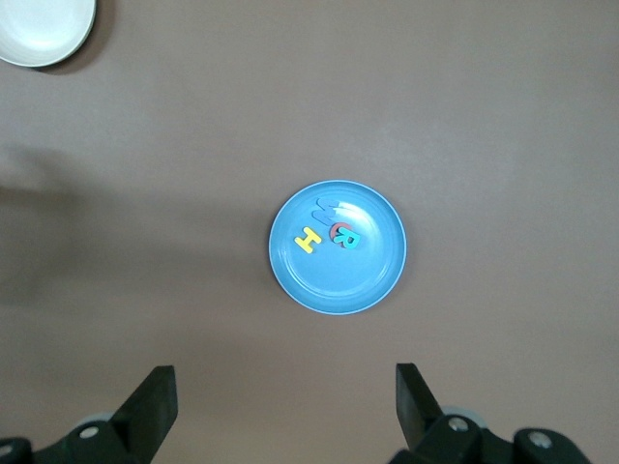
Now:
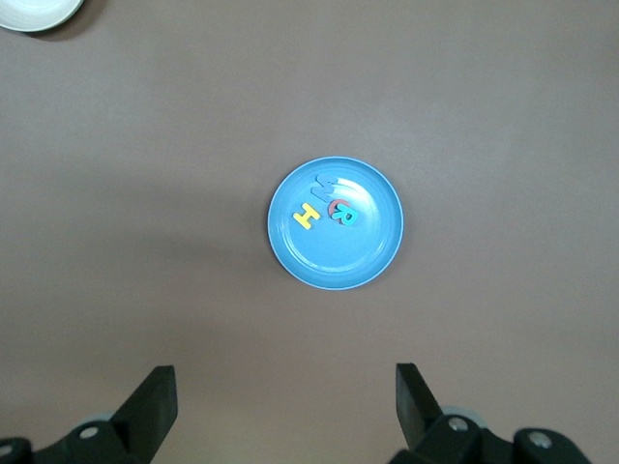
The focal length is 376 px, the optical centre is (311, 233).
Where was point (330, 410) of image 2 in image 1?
[336, 437]
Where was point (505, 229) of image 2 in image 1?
[511, 250]
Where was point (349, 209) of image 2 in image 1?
[351, 232]
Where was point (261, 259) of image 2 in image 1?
[263, 284]
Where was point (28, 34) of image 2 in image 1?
[35, 69]
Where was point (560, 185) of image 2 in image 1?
[567, 203]
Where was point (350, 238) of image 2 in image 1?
[353, 261]
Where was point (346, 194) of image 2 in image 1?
[348, 217]
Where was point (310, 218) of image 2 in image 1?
[312, 242]
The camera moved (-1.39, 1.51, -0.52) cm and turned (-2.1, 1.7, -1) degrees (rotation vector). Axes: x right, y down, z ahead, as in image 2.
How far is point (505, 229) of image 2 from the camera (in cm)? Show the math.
Same point in image 1: (511, 250)
Lens distortion: small
With the camera's turn undone = (511, 250) rotated by (2.1, -1.7, 1) degrees = (496, 239)
Disparity in y = 239 − 229 = 10 px
Pixels from centre = 239 − 233 = 6 px
Depth = (focal length × move down − pixels from centre × move ahead) ÷ disparity = (376 × 1.51 − 6 × (-0.52)) ÷ 10 = (567.76 − (-3.12)) ÷ 10 = 570.88 ÷ 10 = 57.1 cm
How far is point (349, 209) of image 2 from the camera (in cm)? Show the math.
Same point in image 1: (351, 232)
Lens distortion: small
With the camera's turn undone = (351, 232) rotated by (2.1, -1.7, 1) degrees = (340, 219)
Disparity in y = 219 − 209 = 10 px
Pixels from centre = 219 − 233 = -14 px
Depth = (focal length × move down − pixels from centre × move ahead) ÷ disparity = (376 × 1.51 − (-14) × (-0.52)) ÷ 10 = (567.76 − 7.28) ÷ 10 = 560.48 ÷ 10 = 56.0 cm
